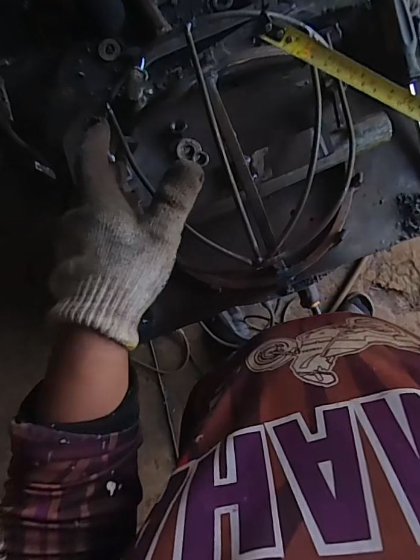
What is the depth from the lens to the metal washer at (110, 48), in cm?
48.7
